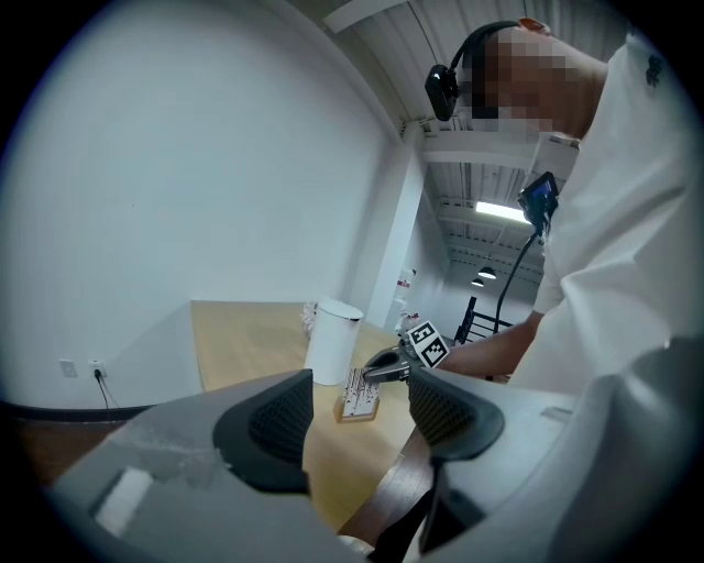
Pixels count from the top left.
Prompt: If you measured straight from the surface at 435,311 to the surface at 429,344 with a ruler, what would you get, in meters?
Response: Approx. 4.72 m.

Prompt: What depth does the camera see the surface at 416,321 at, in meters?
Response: Approx. 3.09 m.

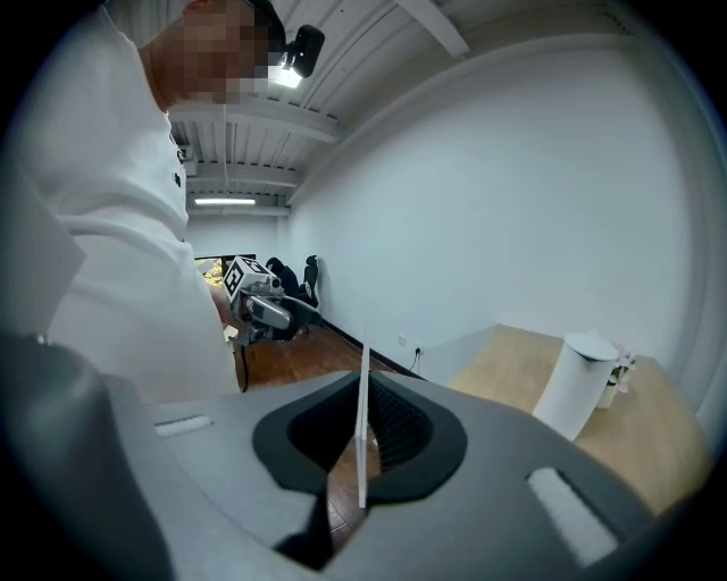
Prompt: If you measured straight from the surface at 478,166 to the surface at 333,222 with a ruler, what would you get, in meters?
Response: Approx. 1.90 m.

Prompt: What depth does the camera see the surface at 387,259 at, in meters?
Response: Approx. 1.58 m.

